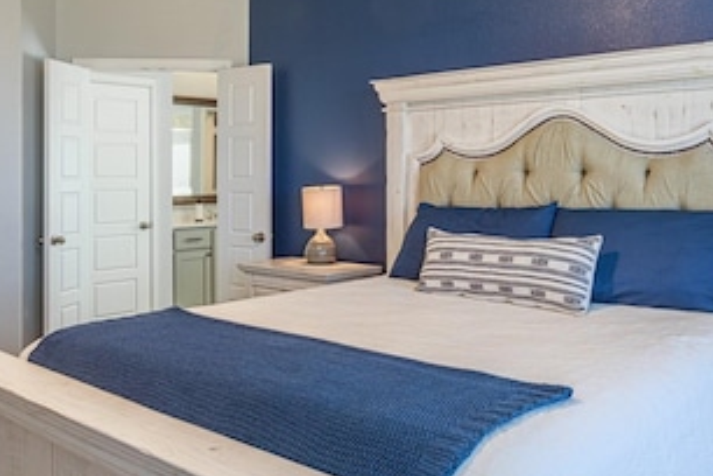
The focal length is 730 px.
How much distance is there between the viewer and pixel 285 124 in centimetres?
452

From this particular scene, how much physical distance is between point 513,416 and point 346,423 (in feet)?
1.05

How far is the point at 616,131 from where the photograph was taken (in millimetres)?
2953

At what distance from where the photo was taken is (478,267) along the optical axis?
271 cm

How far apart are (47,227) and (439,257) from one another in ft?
8.55

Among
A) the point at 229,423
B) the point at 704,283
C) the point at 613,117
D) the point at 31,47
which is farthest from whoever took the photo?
the point at 31,47

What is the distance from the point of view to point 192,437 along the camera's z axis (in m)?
1.60

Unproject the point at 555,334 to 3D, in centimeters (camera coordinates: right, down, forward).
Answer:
(58, 27, 211)

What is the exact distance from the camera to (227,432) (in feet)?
5.30

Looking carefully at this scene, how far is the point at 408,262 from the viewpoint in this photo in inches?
128

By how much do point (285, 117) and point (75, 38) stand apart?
1.47 m

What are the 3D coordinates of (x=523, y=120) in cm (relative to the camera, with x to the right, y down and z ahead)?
(77, -54, 326)

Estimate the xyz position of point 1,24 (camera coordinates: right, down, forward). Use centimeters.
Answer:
(-195, -119, 405)

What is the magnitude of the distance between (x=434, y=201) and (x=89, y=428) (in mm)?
2189

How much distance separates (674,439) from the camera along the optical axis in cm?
163

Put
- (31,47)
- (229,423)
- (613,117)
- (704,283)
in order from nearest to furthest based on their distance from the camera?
(229,423) < (704,283) < (613,117) < (31,47)

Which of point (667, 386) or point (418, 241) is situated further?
point (418, 241)

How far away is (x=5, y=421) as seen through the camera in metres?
2.13

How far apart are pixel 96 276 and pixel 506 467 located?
4.06m

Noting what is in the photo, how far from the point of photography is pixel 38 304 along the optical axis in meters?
4.55

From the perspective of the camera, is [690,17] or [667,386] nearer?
[667,386]

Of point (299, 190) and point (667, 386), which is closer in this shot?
point (667, 386)

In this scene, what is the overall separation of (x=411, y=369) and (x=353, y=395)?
0.23 m
